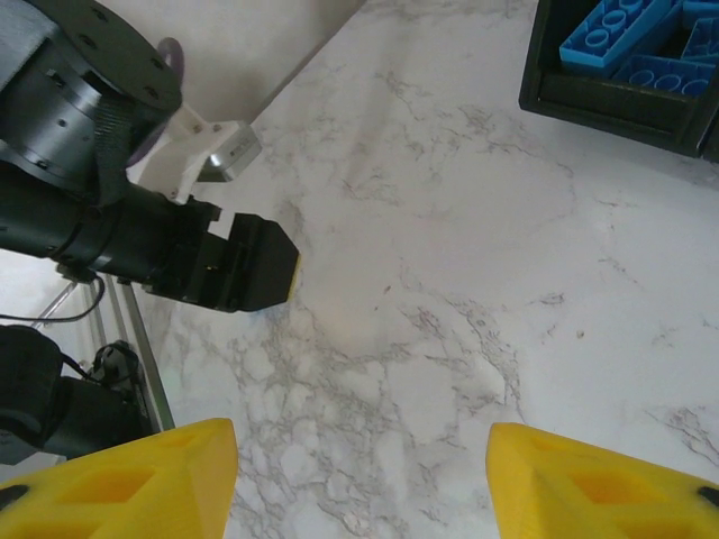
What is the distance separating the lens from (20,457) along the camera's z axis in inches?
12.99

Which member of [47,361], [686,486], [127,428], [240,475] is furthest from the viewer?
[127,428]

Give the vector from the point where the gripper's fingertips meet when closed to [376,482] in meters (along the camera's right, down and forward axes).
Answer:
(0.010, 0.089, 0.170)

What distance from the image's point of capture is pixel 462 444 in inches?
9.78

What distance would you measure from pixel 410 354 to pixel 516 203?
0.127 meters

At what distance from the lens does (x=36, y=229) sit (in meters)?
0.204

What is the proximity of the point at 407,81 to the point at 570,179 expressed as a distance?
21.9cm

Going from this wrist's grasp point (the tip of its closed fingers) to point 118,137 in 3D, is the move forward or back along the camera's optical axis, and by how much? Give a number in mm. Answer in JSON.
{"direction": "forward", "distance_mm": 87}

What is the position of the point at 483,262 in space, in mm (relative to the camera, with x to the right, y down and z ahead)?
(84, -7, 297)

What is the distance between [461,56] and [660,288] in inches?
11.37

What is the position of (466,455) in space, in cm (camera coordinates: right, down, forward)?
(6.0, 10.1, 24.4)

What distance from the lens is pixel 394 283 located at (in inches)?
12.94

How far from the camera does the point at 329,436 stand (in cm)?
29.5

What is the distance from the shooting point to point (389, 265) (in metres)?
0.339

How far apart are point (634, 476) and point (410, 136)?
0.366 meters

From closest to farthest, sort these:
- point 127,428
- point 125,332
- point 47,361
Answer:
point 47,361 < point 127,428 < point 125,332

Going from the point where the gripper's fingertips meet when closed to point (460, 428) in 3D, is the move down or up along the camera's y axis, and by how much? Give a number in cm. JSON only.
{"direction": "down", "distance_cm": 5.3}

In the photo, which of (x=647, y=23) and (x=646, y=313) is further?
(x=647, y=23)

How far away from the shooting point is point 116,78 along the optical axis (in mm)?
169

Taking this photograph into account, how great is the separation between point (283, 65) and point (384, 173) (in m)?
0.350

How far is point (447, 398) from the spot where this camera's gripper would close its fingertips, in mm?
185

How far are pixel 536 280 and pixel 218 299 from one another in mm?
194

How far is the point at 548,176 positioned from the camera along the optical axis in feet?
0.994

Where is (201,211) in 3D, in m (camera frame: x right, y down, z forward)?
(-0.094, -0.037, 0.262)

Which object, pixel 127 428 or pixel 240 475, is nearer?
pixel 240 475

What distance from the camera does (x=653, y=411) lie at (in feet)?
0.687

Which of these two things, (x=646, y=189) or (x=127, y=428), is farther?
(x=127, y=428)
